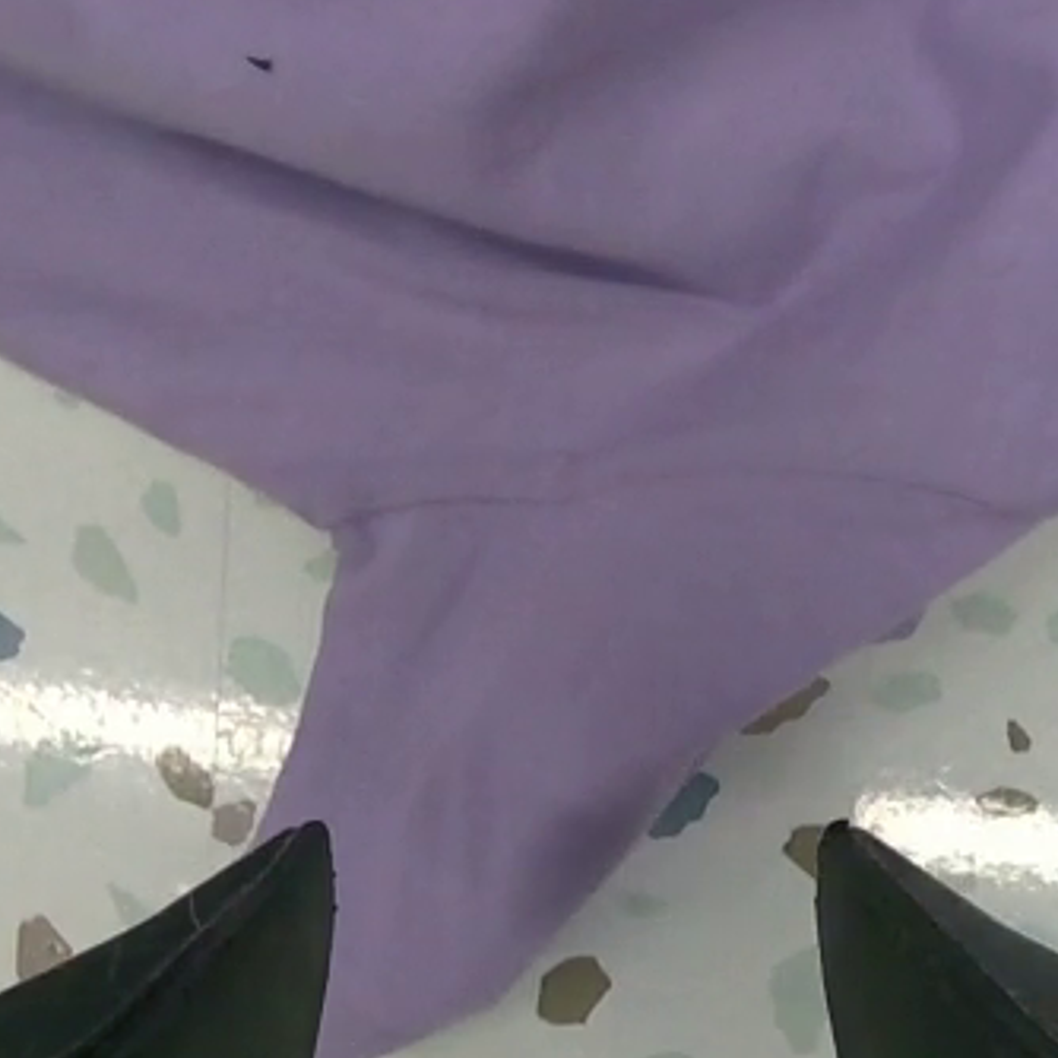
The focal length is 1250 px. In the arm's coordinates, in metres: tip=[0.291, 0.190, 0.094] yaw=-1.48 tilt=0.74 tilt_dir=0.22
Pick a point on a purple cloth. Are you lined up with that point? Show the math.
Purple cloth: at (679, 293)
Where the gripper would land if lowered straight down: (614, 774)
Offset right in the picture ≈ 0.009 m
Offset up in the picture ≈ 0.078 m
Picture right, in the arm's axes = (cos(yaw), sin(yaw)) = (cos(-1.48), sin(-1.48)) = (0.091, -0.996)
Picture up, in the arm's axes = (-sin(yaw), cos(yaw)) = (0.996, 0.091)
Move = offset right × picture right + offset up × picture up = 0.009 × (0.091, -0.996) + 0.078 × (0.996, 0.091) = (0.079, -0.002) m
New position = tip + move = (0.291, 0.190) + (0.079, -0.002) = (0.370, 0.188) m
Length of the move = √(0.079² + (-0.002)²) = 0.079 m
Lined up (within 0.02 m)? 0.079 ≥ 0.02, so no
